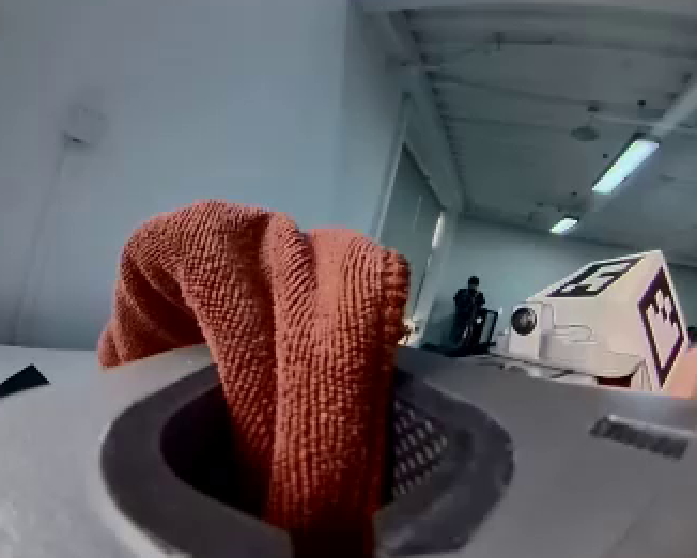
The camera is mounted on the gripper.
Pixel [552, 249] appears at a camera distance of 166.7 inches.
A straight line from pixel [221, 261] to pixel [84, 396] would be 1.9 inches long.
The camera is separated from pixel [84, 396] by 2.5 inches.
The nearer to the camera, of pixel [20, 118] and pixel [323, 18], is pixel [20, 118].
Taking depth into account, pixel [26, 65] and pixel [20, 118] are 4.4 inches apart.
The distance of pixel [552, 249] from pixel [272, 33] is about 180.6 inches.
In the comparison between pixel [272, 33] and pixel [26, 65], the closer to the camera is pixel [26, 65].
